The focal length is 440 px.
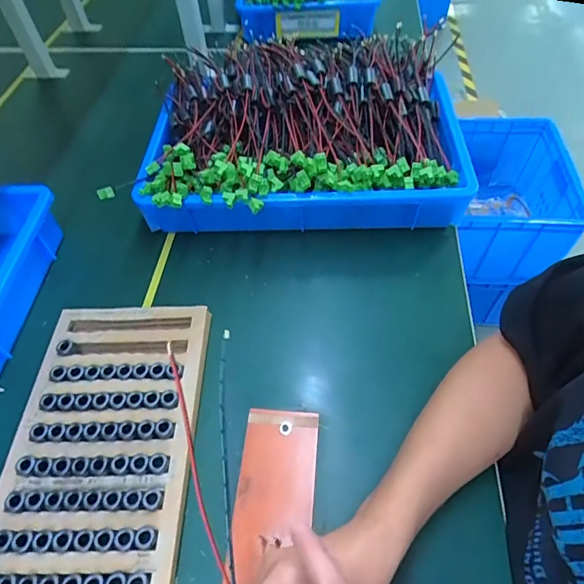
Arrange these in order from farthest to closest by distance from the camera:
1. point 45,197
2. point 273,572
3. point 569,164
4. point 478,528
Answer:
1. point 569,164
2. point 45,197
3. point 478,528
4. point 273,572

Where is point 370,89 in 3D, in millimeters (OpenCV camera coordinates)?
(102, -263, 570)

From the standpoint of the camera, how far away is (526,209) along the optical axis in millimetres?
1169

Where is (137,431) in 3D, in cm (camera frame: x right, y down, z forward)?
(-15.1, 13.6, 42.8)

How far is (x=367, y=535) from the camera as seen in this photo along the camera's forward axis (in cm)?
32.4

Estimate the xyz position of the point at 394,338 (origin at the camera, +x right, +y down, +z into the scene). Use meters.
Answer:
(0.119, 0.053, 0.509)

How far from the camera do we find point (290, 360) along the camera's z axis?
0.496 metres

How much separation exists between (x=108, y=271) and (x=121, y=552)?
0.335m

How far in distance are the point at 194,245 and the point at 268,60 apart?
0.276 metres

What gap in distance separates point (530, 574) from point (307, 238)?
41.7 centimetres

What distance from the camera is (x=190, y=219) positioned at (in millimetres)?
569

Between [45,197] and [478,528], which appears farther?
[45,197]

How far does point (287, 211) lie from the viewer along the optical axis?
1.812ft

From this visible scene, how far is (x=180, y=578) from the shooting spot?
1.242ft

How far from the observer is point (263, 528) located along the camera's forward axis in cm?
39.2

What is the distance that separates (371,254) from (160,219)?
280mm

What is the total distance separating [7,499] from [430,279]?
1.643ft

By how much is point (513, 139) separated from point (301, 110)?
2.834ft

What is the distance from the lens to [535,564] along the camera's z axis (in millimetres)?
324

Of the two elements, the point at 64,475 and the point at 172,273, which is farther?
the point at 172,273

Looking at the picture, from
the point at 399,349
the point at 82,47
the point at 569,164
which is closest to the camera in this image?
the point at 399,349

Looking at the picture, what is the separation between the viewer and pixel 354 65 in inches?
23.03

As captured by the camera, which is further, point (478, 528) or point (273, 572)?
point (478, 528)
